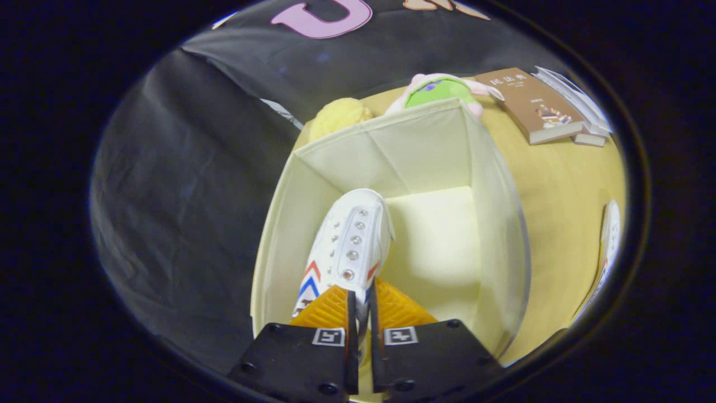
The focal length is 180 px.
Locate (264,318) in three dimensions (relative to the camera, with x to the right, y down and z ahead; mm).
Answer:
(-97, 124, 131)

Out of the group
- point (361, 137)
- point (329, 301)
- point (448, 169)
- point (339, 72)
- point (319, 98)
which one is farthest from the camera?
point (319, 98)

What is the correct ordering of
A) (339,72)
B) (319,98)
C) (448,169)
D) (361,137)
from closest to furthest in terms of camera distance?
(361,137)
(448,169)
(339,72)
(319,98)

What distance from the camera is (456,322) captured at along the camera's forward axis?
2.46 inches

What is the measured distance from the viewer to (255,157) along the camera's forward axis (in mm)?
602

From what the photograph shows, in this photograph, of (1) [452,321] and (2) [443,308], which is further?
(2) [443,308]

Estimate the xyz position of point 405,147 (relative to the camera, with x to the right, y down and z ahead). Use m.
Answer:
(0.046, -0.076, 0.184)

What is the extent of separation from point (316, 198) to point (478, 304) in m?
0.273

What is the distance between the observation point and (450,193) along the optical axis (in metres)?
0.253

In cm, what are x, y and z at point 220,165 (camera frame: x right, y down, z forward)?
(-48.7, -16.8, 47.5)

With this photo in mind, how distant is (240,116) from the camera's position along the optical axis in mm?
527

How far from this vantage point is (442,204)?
0.256 meters

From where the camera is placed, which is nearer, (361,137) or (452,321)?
(452,321)

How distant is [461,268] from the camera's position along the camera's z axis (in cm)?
21.1

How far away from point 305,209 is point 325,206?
0.125 ft

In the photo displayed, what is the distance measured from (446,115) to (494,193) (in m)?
0.088

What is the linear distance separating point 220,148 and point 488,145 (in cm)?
72.4

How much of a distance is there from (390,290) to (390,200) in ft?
0.673

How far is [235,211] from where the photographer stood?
1.675ft

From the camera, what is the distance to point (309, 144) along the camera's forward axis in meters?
0.198

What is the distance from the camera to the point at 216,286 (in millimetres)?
387

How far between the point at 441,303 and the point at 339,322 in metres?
0.192

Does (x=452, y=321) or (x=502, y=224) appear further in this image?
(x=502, y=224)
